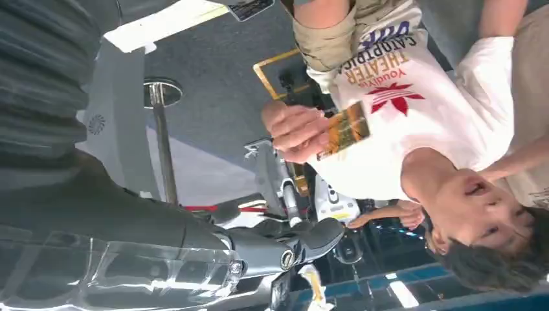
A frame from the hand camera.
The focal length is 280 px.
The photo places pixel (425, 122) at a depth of 68 cm.
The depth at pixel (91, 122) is 126 cm.
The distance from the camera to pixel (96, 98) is 128 cm.
